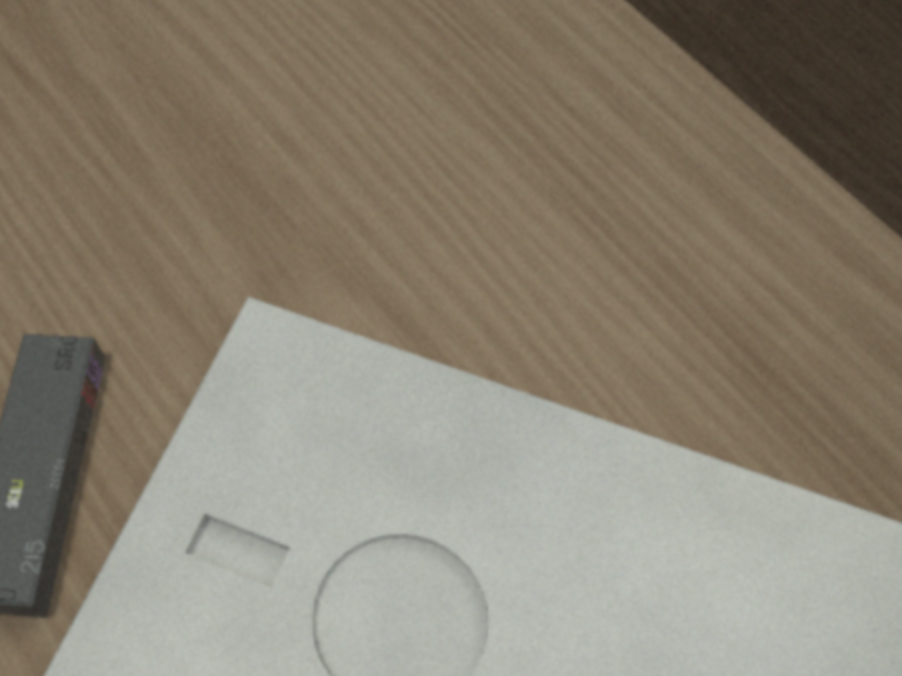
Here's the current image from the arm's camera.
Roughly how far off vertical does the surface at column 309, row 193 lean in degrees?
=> About 90 deg.
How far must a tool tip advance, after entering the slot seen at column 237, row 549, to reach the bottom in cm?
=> About 0.4 cm.
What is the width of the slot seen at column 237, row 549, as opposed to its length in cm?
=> About 0.9 cm.
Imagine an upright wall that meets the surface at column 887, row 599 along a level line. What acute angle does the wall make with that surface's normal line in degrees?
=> About 0 deg.
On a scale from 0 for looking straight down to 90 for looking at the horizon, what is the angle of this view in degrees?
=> About 30 deg.
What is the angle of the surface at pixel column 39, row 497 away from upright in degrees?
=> About 90 deg.
